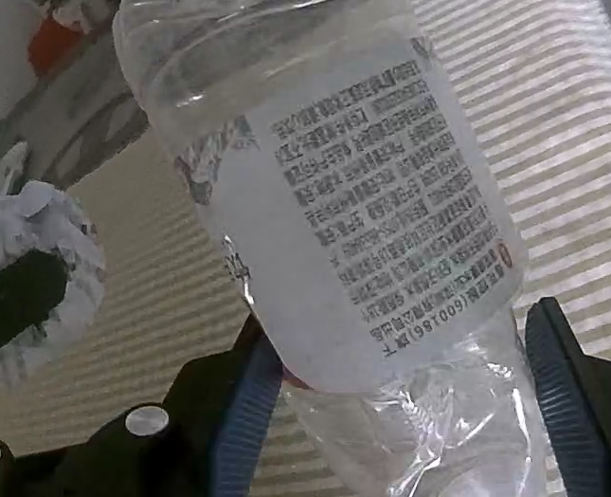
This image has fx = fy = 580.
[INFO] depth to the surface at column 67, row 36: 1127 millimetres.
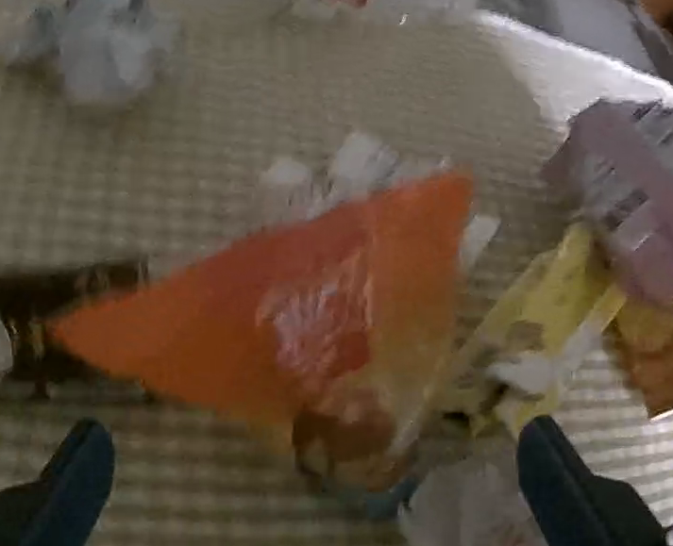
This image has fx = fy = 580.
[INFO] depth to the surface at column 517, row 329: 205 millimetres.
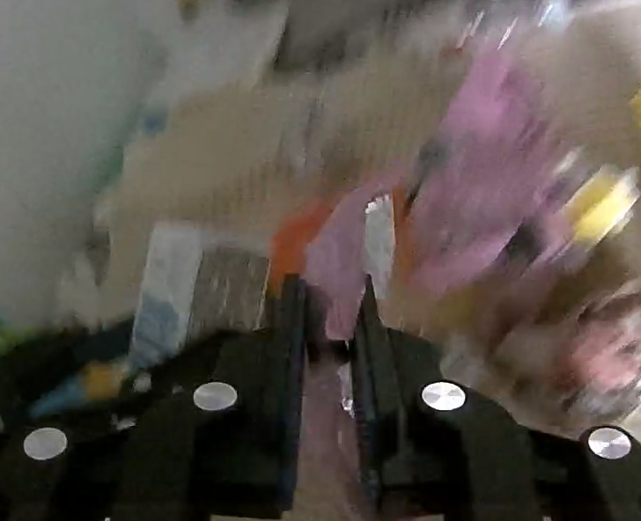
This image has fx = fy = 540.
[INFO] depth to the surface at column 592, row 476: 65 millimetres.
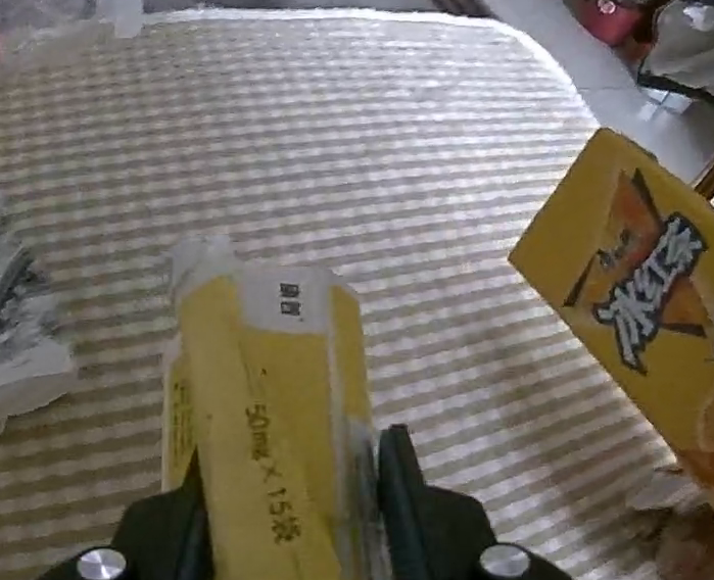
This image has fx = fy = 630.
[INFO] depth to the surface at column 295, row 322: 127 millimetres.
